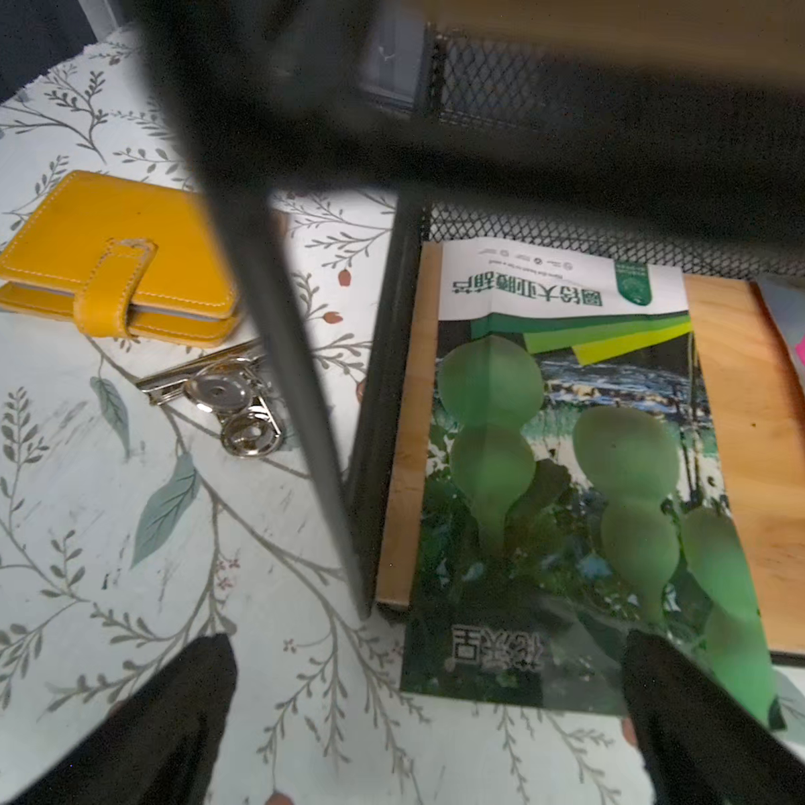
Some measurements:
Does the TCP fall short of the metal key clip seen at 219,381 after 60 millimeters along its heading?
yes
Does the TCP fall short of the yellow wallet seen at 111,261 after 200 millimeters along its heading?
no
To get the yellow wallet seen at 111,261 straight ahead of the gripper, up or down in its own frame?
up
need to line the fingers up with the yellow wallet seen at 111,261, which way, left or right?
left
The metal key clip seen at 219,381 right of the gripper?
no
